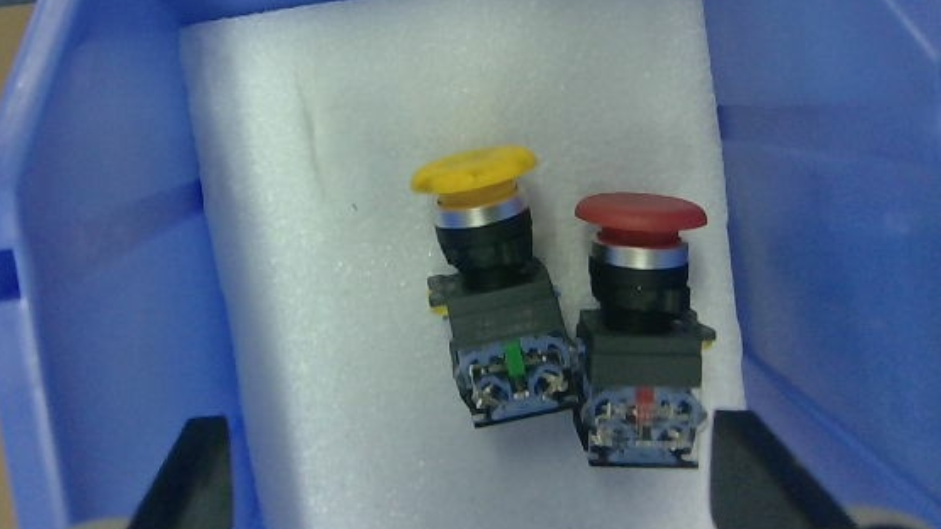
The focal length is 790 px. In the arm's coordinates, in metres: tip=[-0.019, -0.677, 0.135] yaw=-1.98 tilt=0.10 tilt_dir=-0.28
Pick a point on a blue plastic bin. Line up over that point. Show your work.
Blue plastic bin: at (95, 282)
Spot straight below the gripper: (449, 335)
Error right in the image ≈ -0.088 m
Error up in the image ≈ 0.026 m
Image right, in the arm's axes = (cos(yaw), sin(yaw)) = (cos(-1.98), sin(-1.98)) = (-0.398, -0.917)
Image up, in the arm's axes = (-sin(yaw), cos(yaw)) = (0.917, -0.398)
Move = error right × image right + error up × image up = -0.088 × (-0.398, -0.917) + 0.026 × (0.917, -0.398) = (0.059, 0.070) m
New position = tip + move = (-0.019, -0.677) + (0.059, 0.070) = (0.040, -0.607) m
Distance to move = √(0.059² + 0.070²) = 0.092 m
Lined up before moving (within 0.02 m)? 0.092 ≥ 0.02, so no
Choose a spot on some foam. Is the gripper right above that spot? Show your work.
Foam: at (321, 104)
Spot straight below the gripper: (449, 335)
Error right in the image ≈ -0.040 m
Error up in the image ≈ 0.072 m
Image right, in the arm's axes = (cos(yaw), sin(yaw)) = (cos(-1.98), sin(-1.98)) = (-0.398, -0.917)
Image up, in the arm's axes = (-sin(yaw), cos(yaw)) = (0.917, -0.398)
Move = error right × image right + error up × image up = -0.040 × (-0.398, -0.917) + 0.072 × (0.917, -0.398) = (0.082, 0.008) m
New position = tip + move = (-0.019, -0.677) + (0.082, 0.008) = (0.063, -0.669) m
Distance to move = √(0.082² + 0.008²) = 0.082 m
Lined up (within 0.02 m)? 0.082 ≥ 0.02, so no
